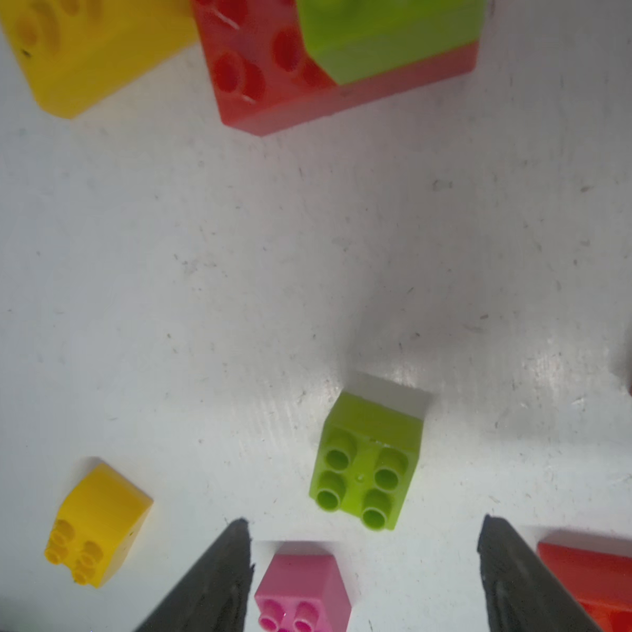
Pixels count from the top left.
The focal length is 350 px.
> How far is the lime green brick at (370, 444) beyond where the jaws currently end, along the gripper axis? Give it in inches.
0.9in
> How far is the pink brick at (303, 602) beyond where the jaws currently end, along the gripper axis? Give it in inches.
0.8in
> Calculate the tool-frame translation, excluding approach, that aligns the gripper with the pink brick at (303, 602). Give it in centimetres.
left 2.0cm, down 7.3cm
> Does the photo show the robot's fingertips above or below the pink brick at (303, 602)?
above
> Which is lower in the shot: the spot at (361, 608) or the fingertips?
the spot at (361, 608)
